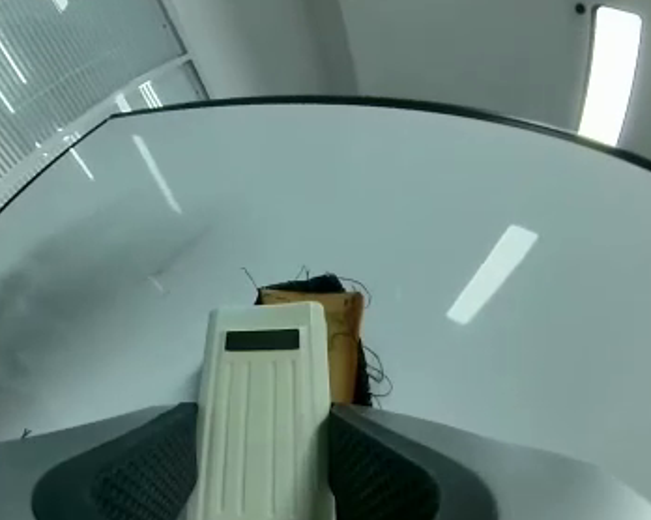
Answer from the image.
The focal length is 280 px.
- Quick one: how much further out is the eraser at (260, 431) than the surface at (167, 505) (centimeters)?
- 2.8cm
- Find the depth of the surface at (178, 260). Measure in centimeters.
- 19.0cm
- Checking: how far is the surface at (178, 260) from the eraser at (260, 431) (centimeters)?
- 14.7cm
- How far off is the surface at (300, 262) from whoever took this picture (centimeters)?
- 17.6cm
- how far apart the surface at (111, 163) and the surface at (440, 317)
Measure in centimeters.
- 45.5cm
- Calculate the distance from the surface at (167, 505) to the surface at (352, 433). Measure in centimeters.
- 6.2cm
